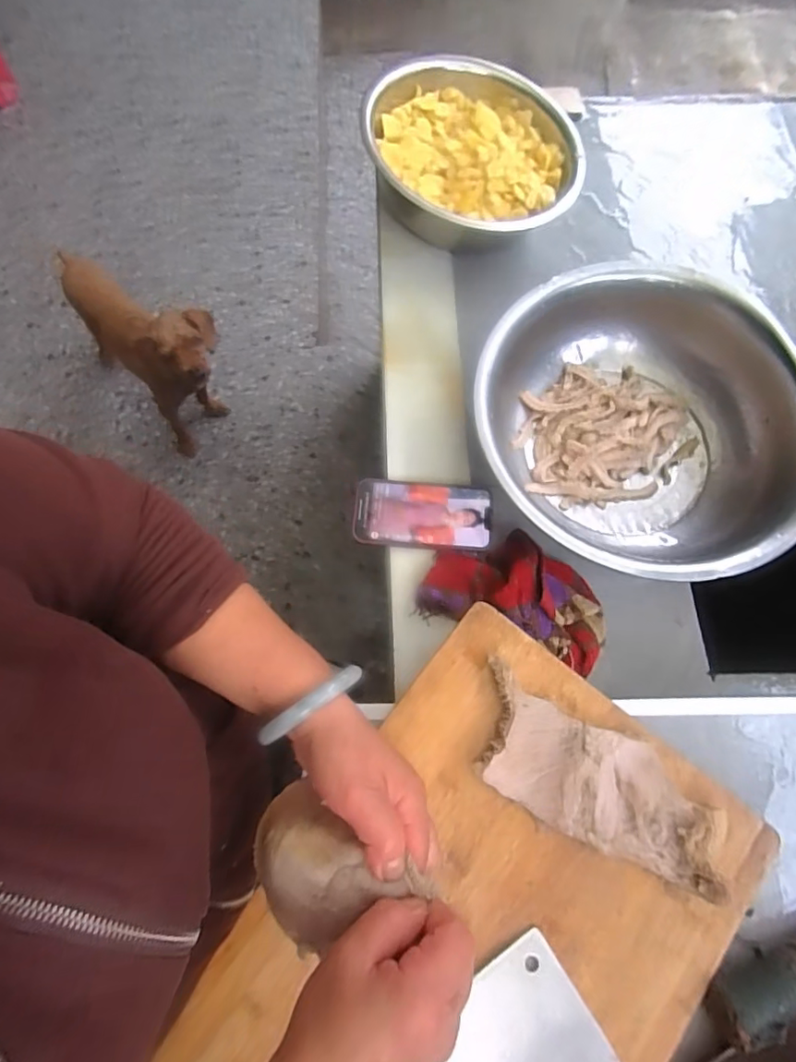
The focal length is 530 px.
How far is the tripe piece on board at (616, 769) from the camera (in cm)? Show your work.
Edges: (482, 756), (724, 892)
Physical size across the view ≈ 22.7 cm
Size in the image = sqrt((724 - 482)^2 + (892 - 756)^2) = 278 px
Depth = focal length * physical size / size in the image = 530 * 22.7 / 278 = 43.3 cm
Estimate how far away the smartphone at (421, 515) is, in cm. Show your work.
Edges: (353, 511), (489, 524)
Physical size across the view ≈ 14.8 cm
Size in the image = sqrt((489 - 353)^2 + (524 - 511)^2) = 137 px
Depth = focal length * physical size / size in the image = 530 * 14.8 / 137 = 57.3 cm
